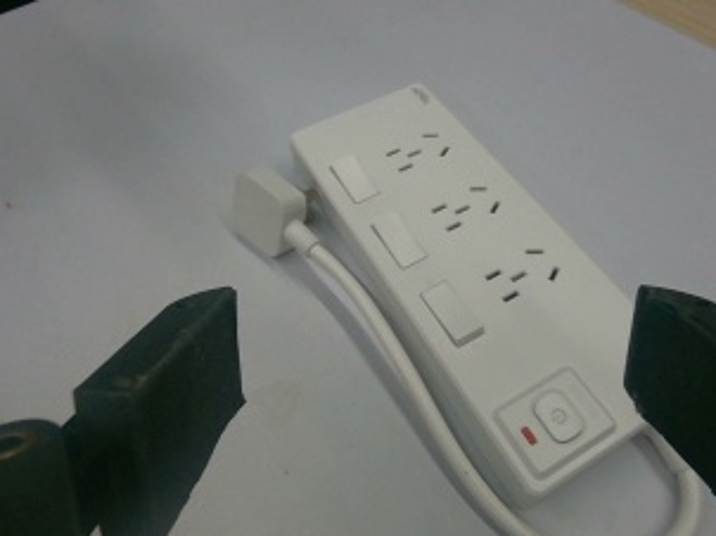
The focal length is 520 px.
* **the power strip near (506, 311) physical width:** 3.5 in
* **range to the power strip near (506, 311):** 8.5 in
